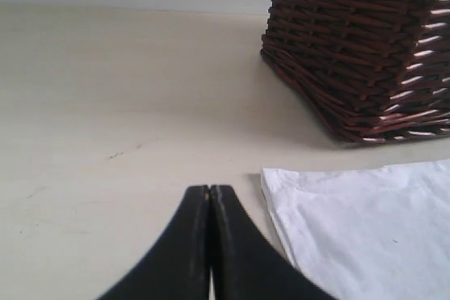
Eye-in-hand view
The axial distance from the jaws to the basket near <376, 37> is 27 cm.
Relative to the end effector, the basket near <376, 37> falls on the right.
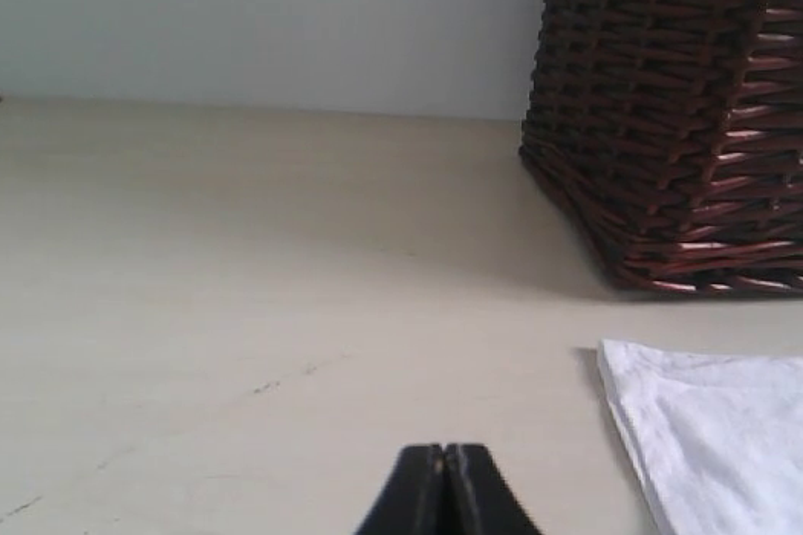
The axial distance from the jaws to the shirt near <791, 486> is 20 cm.
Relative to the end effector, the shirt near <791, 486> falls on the right.
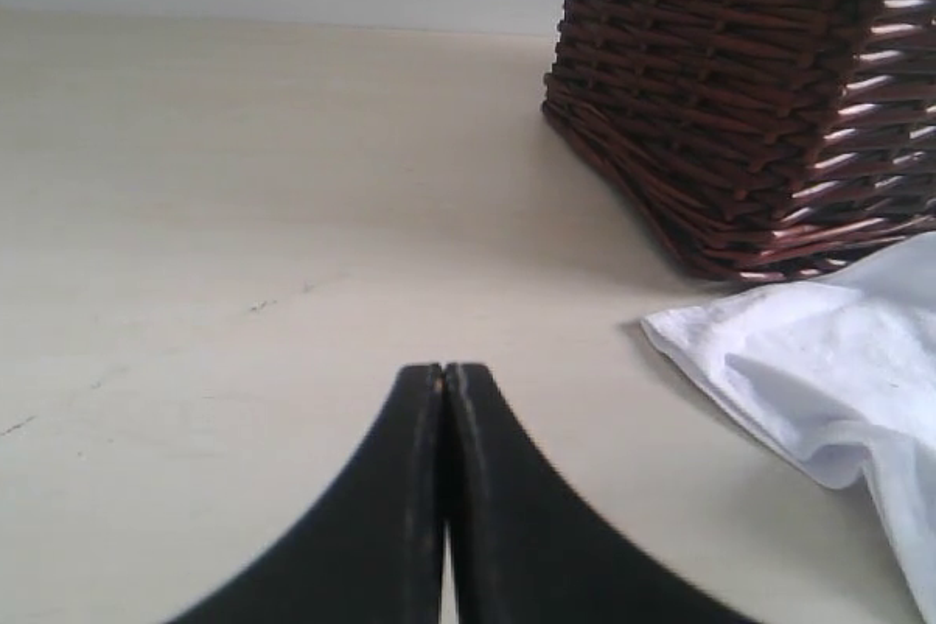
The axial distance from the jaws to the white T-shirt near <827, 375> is 22 cm.
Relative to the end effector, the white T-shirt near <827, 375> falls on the right.
